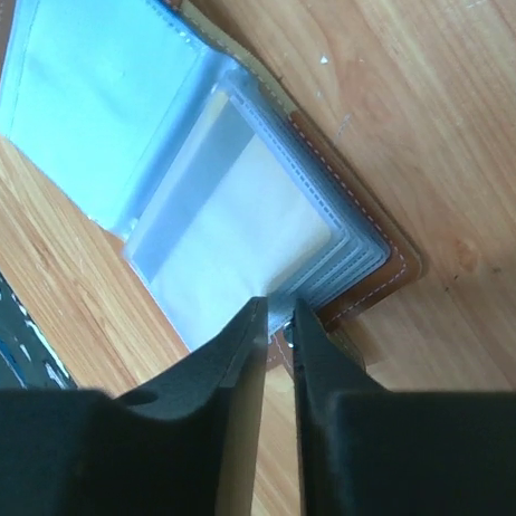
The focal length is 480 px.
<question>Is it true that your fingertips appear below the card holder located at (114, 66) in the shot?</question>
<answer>yes</answer>
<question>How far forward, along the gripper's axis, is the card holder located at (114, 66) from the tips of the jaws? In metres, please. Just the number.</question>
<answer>0.06</answer>
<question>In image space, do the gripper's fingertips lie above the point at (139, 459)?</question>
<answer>yes</answer>
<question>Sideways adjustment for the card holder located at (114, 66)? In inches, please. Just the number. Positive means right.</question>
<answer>-2</answer>
